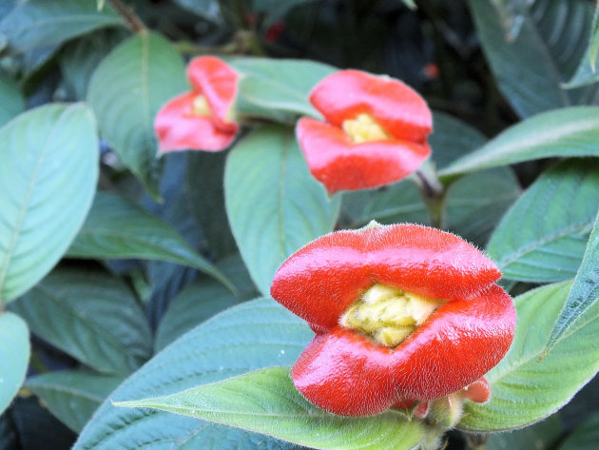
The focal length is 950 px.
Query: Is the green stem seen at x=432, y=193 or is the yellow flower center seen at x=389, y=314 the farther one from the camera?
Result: The green stem
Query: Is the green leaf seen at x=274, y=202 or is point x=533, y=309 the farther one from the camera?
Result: The green leaf seen at x=274, y=202
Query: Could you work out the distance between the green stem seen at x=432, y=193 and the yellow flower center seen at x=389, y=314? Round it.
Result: 13 cm
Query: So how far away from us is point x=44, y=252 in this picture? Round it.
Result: 37 cm
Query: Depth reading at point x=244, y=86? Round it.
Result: 39 cm
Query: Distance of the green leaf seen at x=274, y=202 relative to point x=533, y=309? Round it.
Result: 12 cm
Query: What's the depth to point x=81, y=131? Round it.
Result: 39 cm
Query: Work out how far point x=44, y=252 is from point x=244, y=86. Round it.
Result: 10 cm
